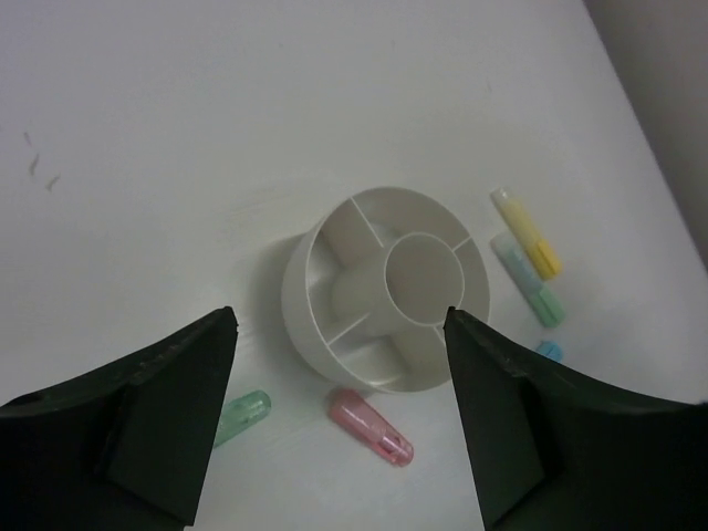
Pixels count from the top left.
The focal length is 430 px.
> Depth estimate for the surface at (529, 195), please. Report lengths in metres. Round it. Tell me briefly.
In camera coordinates, the surface at (529, 195) has a depth of 0.51 m.
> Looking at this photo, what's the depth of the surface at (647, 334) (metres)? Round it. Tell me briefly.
The surface at (647, 334) is at a depth of 0.54 m.
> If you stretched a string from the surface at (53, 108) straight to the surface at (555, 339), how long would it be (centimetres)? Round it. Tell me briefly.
The Euclidean distance from the surface at (53, 108) to the surface at (555, 339) measures 51 cm.
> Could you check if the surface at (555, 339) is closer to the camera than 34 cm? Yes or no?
no
